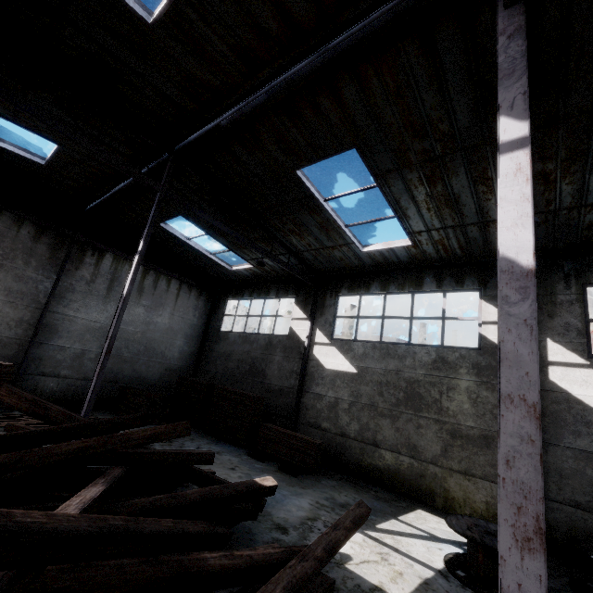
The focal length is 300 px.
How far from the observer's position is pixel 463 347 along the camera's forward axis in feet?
31.8

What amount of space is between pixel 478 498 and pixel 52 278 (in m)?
17.5

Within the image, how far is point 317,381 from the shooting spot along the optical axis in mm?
12602

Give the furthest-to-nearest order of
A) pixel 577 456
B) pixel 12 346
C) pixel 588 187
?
pixel 12 346
pixel 577 456
pixel 588 187

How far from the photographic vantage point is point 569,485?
729 cm

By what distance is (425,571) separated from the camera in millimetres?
5477

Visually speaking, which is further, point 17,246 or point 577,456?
point 17,246

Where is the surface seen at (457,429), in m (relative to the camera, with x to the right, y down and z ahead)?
(4.91, 4.06, 9.05)

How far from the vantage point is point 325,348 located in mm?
12859

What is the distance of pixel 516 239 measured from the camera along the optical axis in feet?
8.25

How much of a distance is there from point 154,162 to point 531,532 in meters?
11.3

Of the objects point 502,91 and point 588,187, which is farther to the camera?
point 588,187

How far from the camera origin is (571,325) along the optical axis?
26.9 feet

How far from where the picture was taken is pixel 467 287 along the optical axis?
399 inches

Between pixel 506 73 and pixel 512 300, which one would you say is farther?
pixel 506 73

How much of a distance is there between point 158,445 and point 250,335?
7.02 metres

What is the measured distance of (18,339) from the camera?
12.0 m

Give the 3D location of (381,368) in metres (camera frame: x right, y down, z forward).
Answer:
(3.17, 2.68, 11.09)

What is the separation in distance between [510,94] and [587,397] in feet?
27.6

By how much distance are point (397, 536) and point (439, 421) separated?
12.7 ft

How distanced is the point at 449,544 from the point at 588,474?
151 inches

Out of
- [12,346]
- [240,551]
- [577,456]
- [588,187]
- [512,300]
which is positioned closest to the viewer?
[512,300]

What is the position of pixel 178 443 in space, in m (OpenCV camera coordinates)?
(-4.25, 5.28, 10.66)
